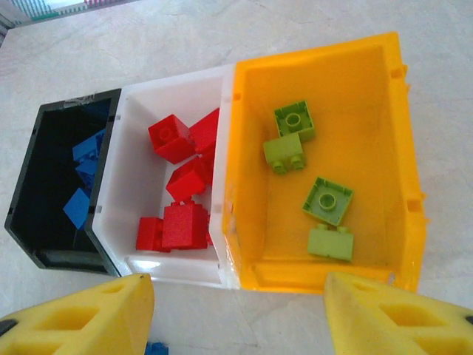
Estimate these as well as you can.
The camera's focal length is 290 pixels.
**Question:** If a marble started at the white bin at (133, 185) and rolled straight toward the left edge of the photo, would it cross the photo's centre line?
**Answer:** no

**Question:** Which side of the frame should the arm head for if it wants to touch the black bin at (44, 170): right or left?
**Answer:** left

